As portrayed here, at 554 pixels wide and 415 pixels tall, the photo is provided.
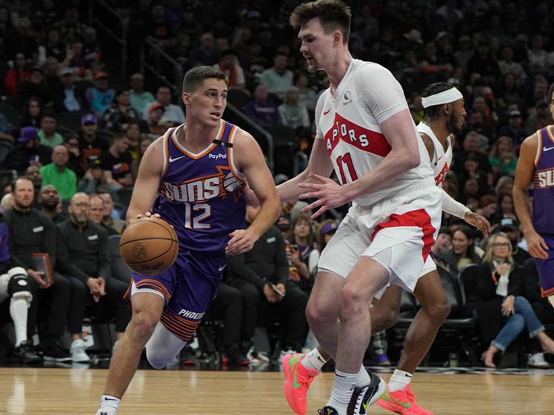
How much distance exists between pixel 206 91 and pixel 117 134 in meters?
7.73

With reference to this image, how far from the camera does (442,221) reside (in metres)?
12.9

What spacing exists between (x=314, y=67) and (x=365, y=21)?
14.4 meters

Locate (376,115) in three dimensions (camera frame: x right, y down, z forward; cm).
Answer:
(48, -45, 476)

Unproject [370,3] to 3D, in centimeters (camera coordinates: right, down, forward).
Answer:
(187, -408, 1951)

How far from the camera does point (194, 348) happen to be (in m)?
10.2

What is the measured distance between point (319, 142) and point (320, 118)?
6.7 inches

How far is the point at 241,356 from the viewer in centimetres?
976

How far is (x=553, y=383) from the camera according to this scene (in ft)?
26.9

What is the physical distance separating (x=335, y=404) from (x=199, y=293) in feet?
3.12

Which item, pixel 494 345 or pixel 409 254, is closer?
pixel 409 254

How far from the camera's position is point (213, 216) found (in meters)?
5.20

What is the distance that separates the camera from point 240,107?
50.1 ft

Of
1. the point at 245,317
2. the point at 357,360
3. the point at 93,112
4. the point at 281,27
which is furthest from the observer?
the point at 281,27

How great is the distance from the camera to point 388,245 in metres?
4.71

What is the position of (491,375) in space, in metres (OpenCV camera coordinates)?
(2.00, 1.57, 9.12)

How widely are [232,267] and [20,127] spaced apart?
175 inches

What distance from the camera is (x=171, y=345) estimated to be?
5.14 meters

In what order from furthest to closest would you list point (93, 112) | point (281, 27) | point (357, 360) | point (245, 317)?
point (281, 27) → point (93, 112) → point (245, 317) → point (357, 360)

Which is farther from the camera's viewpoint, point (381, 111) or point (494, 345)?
point (494, 345)

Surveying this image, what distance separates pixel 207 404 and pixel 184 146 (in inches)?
71.5

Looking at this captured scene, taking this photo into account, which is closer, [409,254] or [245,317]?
[409,254]

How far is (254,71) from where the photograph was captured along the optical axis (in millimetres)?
16485
